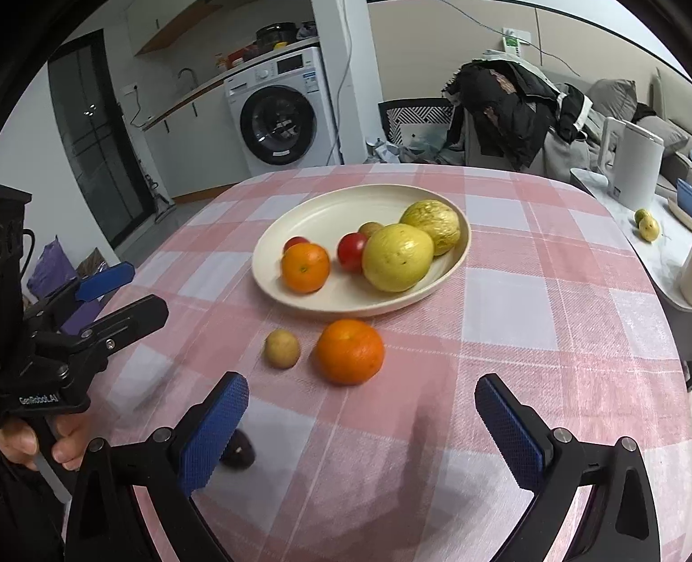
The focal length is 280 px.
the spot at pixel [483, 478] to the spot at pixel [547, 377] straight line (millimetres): 77
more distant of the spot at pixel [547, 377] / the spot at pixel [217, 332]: spot at pixel [217, 332]
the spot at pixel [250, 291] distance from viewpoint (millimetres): 253
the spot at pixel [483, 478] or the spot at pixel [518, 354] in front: spot at pixel [483, 478]
